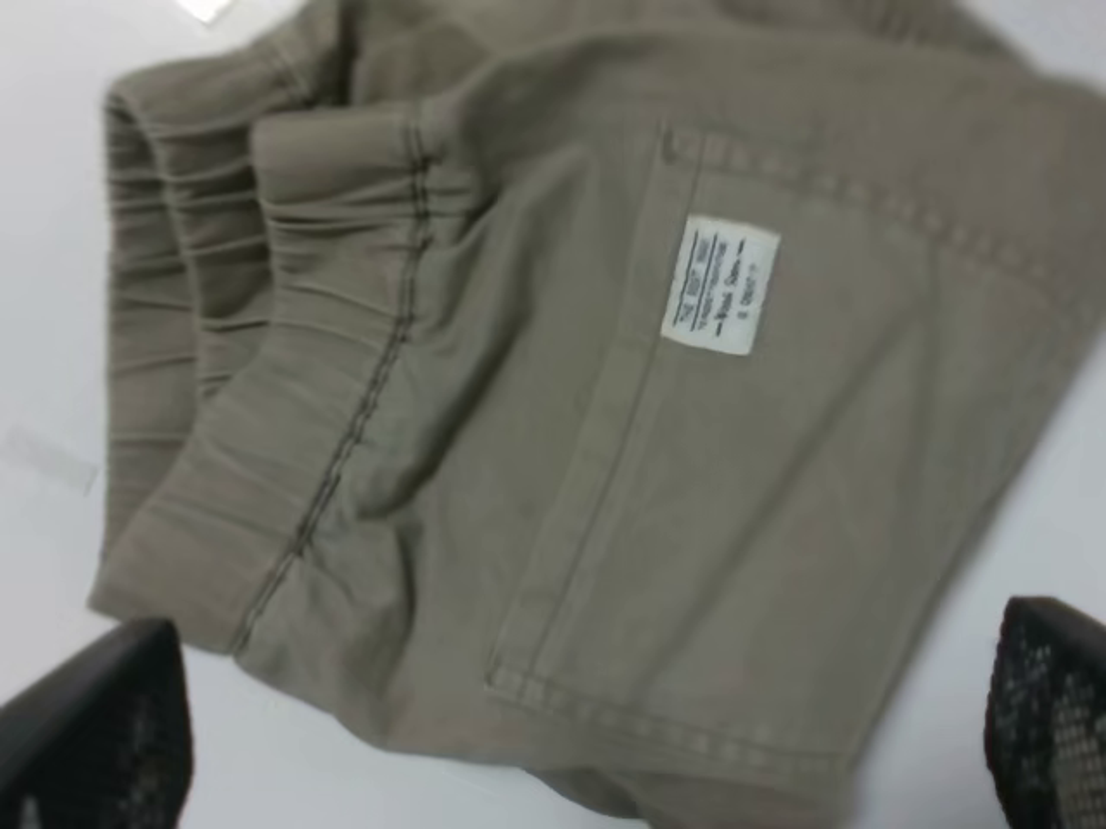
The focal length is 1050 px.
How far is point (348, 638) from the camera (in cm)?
30.5
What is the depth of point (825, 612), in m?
0.33
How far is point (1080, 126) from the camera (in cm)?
34.6
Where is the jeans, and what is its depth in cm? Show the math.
Location: (569, 434)
Edge pixels: (109, 414), (1049, 414)
Size in the image = 1049 - 109 = 940 px
Actual size ≈ 30.4 cm
Depth = focal length × actual size / size in the image = 1050 × 30.4 / 940 = 34.0 cm
